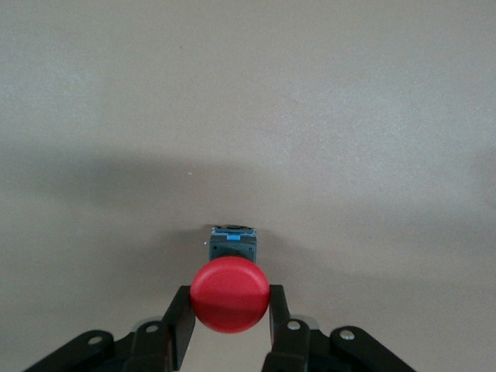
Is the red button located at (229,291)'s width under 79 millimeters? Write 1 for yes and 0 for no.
1
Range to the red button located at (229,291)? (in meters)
Roughly 0.142 meters from the viewpoint.
